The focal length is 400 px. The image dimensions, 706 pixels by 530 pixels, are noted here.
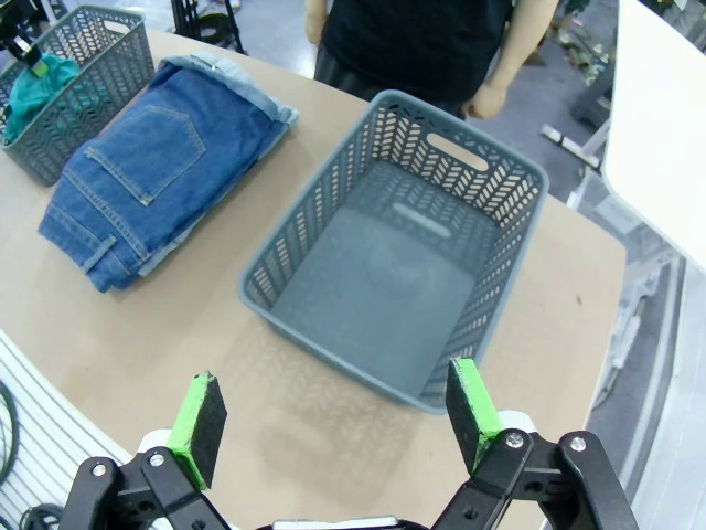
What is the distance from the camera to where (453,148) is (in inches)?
21.40

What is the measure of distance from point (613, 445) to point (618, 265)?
3.936 feet

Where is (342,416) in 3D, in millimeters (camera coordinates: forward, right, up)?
(432, -12, -159)

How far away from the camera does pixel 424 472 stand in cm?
41.6

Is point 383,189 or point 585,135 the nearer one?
point 383,189

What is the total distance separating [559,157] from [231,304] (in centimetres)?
182.8

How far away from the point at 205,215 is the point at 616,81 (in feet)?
3.092

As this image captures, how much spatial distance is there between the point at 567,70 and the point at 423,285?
239.0 centimetres

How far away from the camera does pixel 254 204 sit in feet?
1.690

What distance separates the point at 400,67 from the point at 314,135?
280 millimetres

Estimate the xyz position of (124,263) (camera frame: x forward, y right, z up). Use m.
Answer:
(0.403, -0.258, 0.013)

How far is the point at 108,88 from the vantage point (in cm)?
50.4

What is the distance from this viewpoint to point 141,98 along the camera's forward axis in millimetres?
486

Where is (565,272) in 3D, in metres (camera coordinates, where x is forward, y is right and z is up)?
(0.520, 0.303, 0.004)

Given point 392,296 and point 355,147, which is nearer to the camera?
point 355,147

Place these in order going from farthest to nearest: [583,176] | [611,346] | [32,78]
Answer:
[583,176]
[611,346]
[32,78]

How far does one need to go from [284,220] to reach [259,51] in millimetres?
1865

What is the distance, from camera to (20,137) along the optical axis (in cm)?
38.7

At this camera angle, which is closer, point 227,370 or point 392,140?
point 227,370

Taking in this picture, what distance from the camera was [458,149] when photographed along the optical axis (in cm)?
54.4

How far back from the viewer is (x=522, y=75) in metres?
1.944

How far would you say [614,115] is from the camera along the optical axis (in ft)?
2.235

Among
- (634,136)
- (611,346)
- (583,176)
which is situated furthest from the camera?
(583,176)
